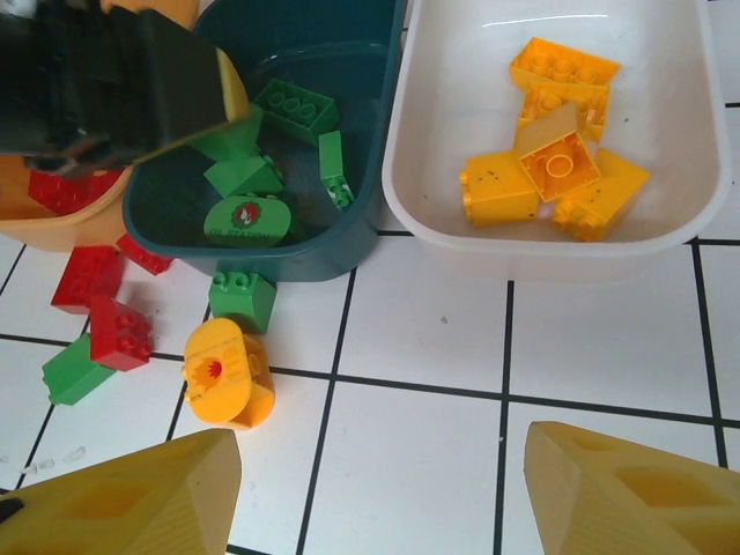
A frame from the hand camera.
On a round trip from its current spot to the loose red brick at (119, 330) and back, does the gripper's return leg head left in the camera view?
no
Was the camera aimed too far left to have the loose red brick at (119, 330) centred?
no
